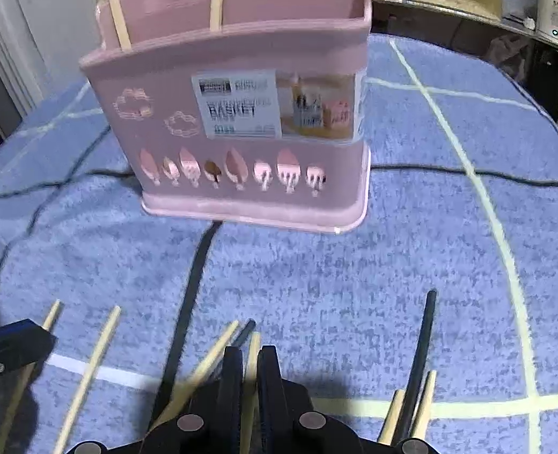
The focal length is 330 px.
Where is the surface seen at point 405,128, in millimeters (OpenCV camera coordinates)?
(103, -82, 248)

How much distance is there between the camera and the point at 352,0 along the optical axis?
0.421 feet

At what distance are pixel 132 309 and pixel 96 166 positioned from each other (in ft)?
0.54

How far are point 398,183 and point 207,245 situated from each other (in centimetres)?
12.3

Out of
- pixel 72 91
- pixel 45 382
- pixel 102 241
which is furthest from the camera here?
pixel 72 91

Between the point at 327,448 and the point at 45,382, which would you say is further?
the point at 45,382

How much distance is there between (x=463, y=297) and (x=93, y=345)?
0.614 feet

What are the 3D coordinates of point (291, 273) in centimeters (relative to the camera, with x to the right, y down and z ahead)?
(0.6, 2.2, 16.0)

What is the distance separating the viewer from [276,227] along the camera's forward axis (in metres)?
0.18

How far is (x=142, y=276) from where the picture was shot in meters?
0.17

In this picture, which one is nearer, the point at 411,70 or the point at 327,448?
the point at 327,448

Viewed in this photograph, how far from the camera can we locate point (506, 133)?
0.796ft

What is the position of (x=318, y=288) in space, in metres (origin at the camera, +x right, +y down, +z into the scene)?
(0.019, 0.029, 0.153)

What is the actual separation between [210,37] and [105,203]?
153 millimetres

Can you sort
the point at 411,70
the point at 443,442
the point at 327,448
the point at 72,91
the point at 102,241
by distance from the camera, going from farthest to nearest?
the point at 72,91 → the point at 411,70 → the point at 102,241 → the point at 443,442 → the point at 327,448

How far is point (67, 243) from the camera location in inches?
7.60

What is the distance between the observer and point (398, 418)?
107mm

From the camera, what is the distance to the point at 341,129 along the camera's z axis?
0.454 feet

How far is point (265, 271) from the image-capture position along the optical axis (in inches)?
6.42

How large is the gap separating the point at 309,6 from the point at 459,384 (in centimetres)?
18.4

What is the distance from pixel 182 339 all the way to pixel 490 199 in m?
0.20

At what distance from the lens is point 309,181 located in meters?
0.17

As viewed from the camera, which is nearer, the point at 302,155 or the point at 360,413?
the point at 360,413
